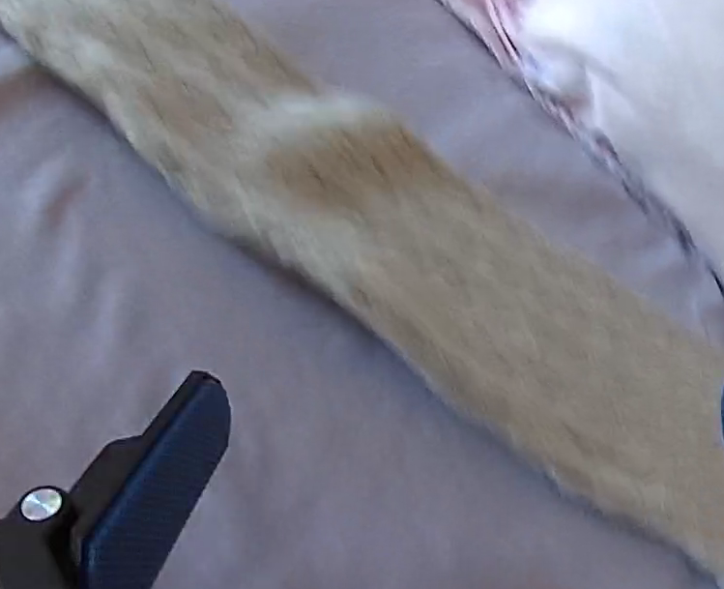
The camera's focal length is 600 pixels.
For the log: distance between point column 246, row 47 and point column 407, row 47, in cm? About 11.0 centimetres
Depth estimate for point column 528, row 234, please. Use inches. About 10.1 inches
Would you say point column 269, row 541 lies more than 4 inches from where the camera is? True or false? True
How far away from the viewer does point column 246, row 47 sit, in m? About 0.227 metres
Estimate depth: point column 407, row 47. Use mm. About 302 millimetres
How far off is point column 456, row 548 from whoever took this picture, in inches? About 6.6 inches
